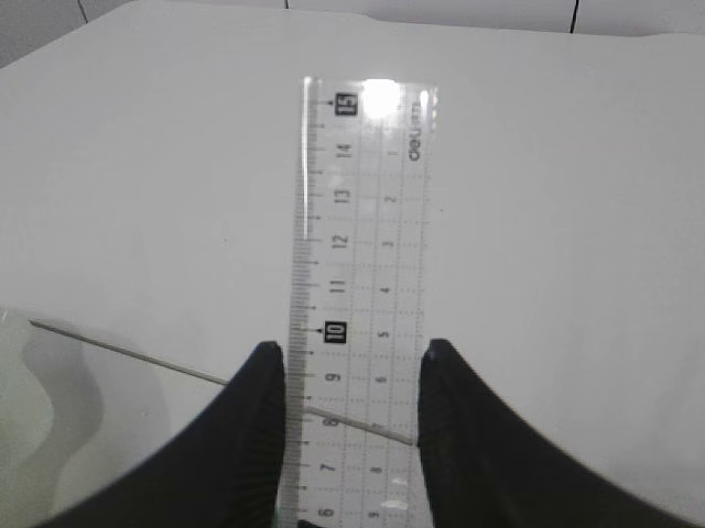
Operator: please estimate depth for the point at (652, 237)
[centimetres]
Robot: 39.2cm
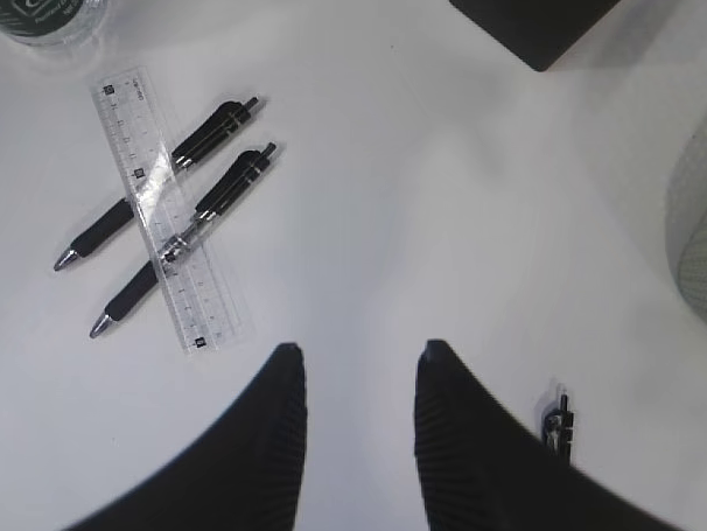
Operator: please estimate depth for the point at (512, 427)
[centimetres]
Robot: 8.5cm
